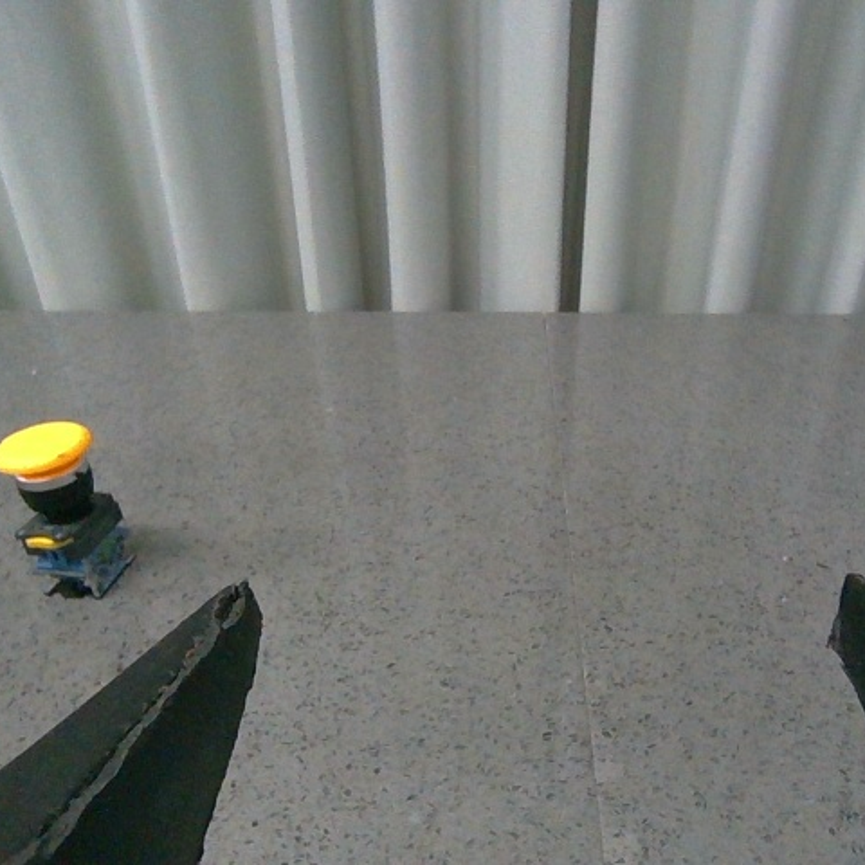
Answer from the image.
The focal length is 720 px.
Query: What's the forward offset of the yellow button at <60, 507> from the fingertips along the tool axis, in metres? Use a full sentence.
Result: In the gripper's forward direction, the gap from the tips to the yellow button at <60, 507> measures 0.180 m.
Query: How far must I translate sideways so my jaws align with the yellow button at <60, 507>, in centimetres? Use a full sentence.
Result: Measured left/right from the fingertips, the yellow button at <60, 507> sits 18.9 cm to the left.
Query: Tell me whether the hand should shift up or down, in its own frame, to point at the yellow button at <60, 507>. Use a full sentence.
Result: In the tool frame, the vertical direction toward the yellow button at <60, 507> is down.
